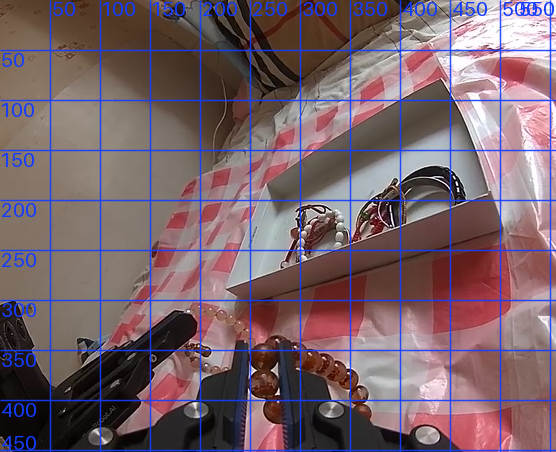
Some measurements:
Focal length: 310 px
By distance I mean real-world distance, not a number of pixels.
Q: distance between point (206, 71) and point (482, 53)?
47.1 inches
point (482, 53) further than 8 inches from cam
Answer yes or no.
Yes
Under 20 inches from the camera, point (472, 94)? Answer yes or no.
Yes
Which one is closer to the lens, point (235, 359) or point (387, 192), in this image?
Point (235, 359)
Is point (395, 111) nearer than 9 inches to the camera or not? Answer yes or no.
No
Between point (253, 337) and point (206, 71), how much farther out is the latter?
36.9 inches
